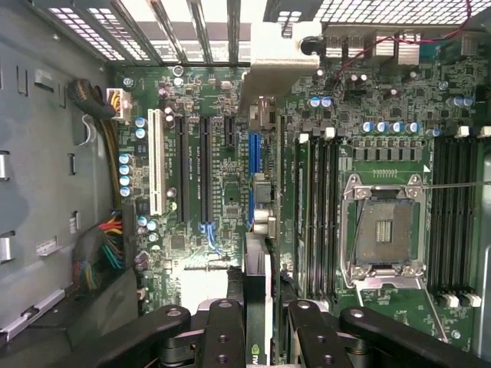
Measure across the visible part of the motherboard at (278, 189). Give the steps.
Real size ≈ 31.1 cm
Endpoints: (120, 181), (478, 200)
Size in pixels = √((478 − 120)² + (200 − 181)²) = 359 px
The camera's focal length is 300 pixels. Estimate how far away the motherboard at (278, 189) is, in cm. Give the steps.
Distance = focal length × real size / size in pixels = 300 × 31.1 / 359 = 26.0 cm
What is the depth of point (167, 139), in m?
0.252
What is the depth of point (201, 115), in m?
0.254
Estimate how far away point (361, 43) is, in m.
0.237
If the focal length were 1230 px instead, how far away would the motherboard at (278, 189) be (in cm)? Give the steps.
Distance = focal length × real size / size in pixels = 1230 × 31.1 / 359 = 106.6 cm
